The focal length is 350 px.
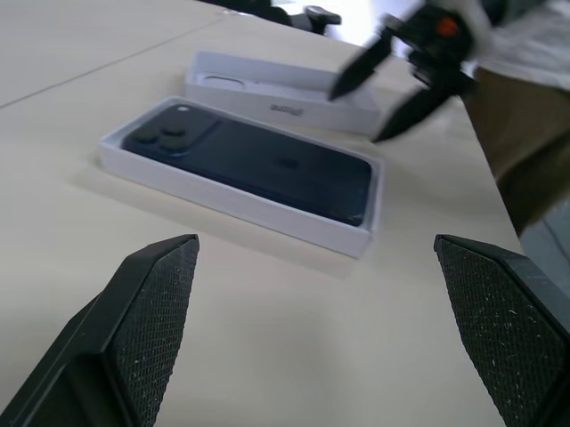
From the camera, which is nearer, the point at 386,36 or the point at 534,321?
the point at 534,321

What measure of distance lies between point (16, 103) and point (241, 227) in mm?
208

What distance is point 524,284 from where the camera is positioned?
6.7 cm

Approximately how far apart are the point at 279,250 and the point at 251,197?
3.3 centimetres

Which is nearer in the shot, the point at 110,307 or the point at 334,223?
the point at 110,307

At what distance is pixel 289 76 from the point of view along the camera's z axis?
387 millimetres

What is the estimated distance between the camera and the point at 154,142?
0.704ft

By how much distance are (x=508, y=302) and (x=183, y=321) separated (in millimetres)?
74

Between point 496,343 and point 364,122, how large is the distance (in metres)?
0.284

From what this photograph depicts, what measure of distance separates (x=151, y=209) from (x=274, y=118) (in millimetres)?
166

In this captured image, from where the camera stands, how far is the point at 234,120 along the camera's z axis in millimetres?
259

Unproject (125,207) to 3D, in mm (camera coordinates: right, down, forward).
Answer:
(-92, -4, 201)

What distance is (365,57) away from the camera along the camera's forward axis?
30.6 cm

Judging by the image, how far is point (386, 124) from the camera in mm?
279

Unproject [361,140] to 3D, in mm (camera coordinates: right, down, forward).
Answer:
(70, -69, 328)

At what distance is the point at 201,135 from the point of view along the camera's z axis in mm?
230

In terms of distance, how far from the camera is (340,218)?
0.197m

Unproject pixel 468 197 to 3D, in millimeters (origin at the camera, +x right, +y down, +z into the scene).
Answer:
(150, -13, 288)

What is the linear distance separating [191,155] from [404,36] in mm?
178

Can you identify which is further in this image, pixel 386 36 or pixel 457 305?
pixel 386 36

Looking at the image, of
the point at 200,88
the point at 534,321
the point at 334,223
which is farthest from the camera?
the point at 200,88

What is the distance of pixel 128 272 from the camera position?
0.233 ft

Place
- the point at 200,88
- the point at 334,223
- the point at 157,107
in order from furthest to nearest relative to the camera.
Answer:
the point at 200,88
the point at 157,107
the point at 334,223
